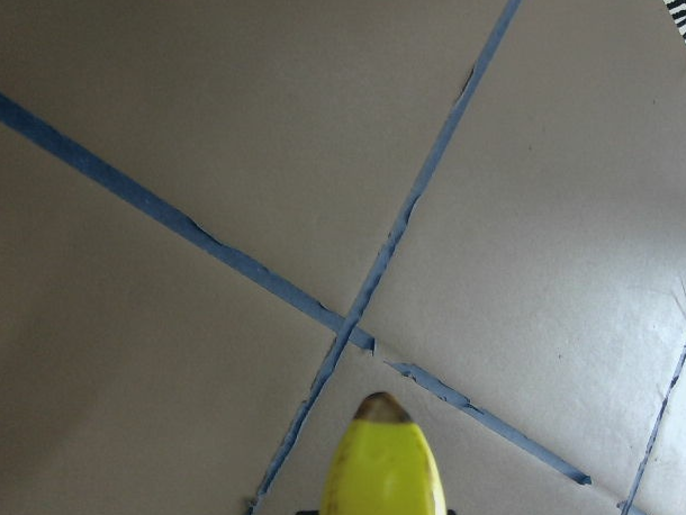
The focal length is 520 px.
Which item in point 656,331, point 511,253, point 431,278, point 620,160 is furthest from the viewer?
point 656,331

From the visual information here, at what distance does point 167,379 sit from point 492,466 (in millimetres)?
263

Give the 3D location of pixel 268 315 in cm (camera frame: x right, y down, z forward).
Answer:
(-4.1, 3.2, 28.6)

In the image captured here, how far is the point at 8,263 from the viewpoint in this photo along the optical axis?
21.9 centimetres

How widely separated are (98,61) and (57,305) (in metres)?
0.109

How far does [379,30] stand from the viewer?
0.308m

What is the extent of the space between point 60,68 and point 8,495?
0.187m

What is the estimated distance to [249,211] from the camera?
0.900ft

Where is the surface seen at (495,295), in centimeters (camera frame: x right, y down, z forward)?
(11.1, 2.8, 38.3)

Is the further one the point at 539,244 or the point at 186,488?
the point at 539,244

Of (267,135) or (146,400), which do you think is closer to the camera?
(146,400)

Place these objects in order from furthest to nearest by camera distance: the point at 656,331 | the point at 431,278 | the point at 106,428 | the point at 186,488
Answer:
the point at 656,331 > the point at 431,278 > the point at 186,488 > the point at 106,428

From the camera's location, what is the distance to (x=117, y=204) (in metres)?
0.240

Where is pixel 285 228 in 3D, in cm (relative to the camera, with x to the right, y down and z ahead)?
(-3.2, -1.6, 28.7)

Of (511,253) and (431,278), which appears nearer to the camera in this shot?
(431,278)

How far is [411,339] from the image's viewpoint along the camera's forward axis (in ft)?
1.124

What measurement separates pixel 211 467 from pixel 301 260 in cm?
12.0

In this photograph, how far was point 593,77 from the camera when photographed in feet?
1.384

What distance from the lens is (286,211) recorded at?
286 millimetres

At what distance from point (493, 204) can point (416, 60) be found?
115 mm

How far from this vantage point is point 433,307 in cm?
35.1

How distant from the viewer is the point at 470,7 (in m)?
0.345

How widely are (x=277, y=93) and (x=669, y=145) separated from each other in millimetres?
407
